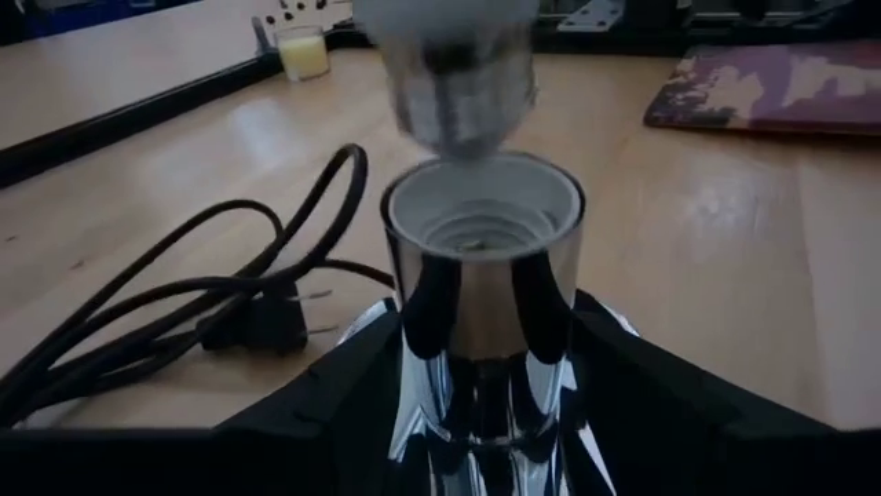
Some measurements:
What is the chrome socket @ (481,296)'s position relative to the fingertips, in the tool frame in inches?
Left by 0.1 in, then up by 0.8 in, then back by 1.0 in
